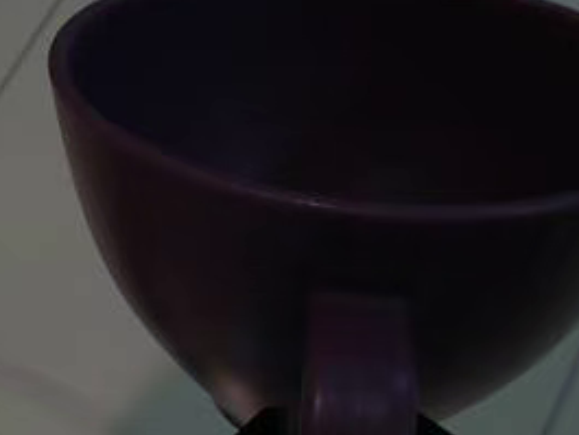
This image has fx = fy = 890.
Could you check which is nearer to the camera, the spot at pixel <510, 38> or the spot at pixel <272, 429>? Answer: the spot at pixel <272, 429>
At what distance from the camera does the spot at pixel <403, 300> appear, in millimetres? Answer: 95 mm
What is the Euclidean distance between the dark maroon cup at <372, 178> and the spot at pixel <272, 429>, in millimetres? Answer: 84 mm
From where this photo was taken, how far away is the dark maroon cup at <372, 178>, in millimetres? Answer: 170 mm
